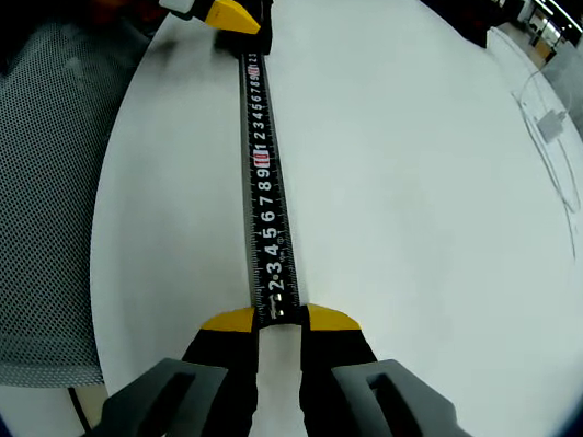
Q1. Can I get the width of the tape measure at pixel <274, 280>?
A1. Maybe 2.4 cm.

